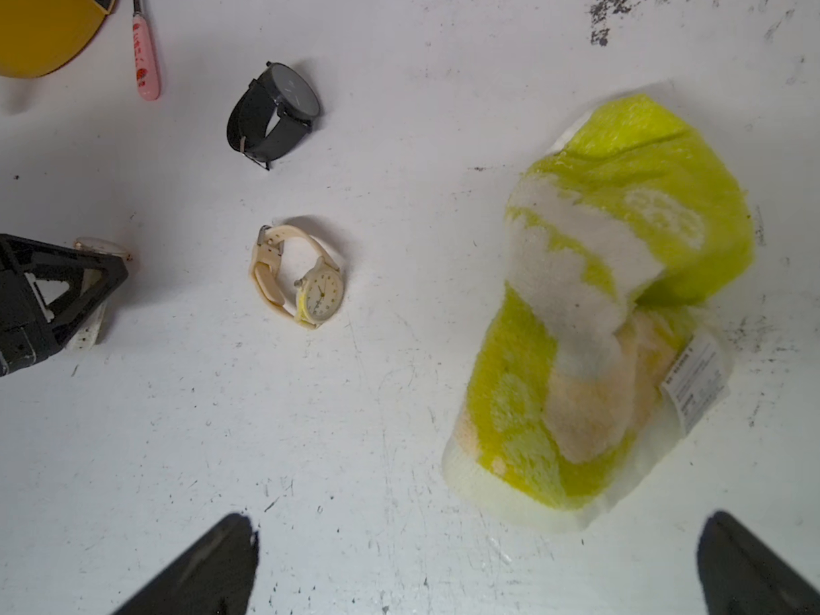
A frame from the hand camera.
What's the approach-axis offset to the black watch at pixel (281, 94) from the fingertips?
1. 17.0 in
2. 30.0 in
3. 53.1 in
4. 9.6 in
4
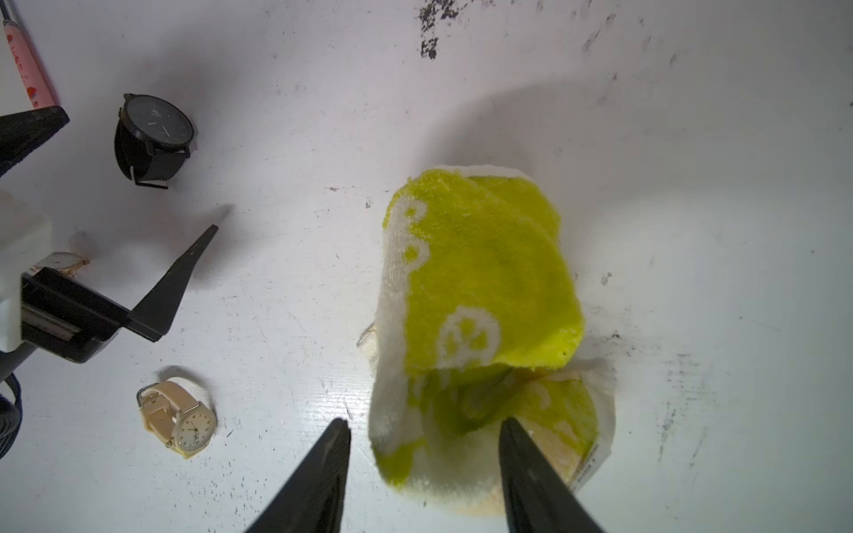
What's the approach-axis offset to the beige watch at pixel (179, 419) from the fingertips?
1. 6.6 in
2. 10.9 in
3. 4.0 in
3
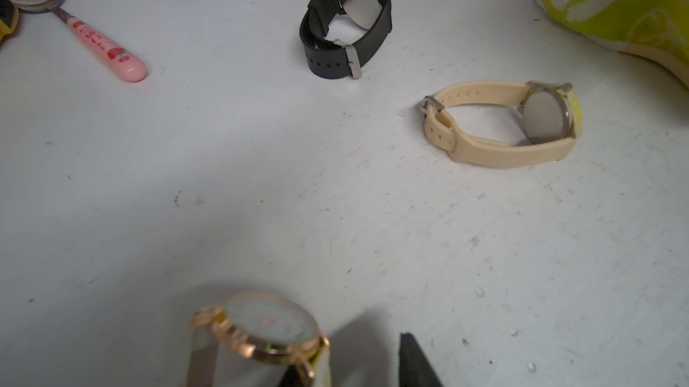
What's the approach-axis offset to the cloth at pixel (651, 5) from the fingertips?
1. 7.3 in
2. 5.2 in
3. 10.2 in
2
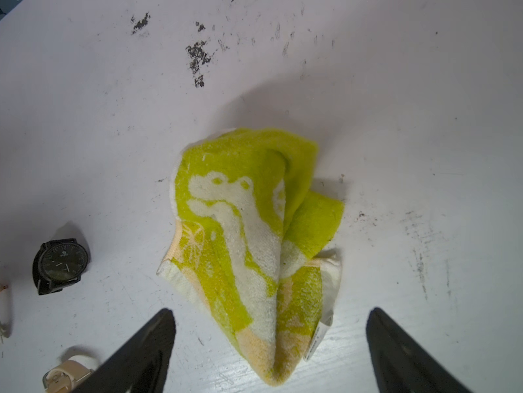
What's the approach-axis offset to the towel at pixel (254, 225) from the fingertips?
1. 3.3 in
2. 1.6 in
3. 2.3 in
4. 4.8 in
3
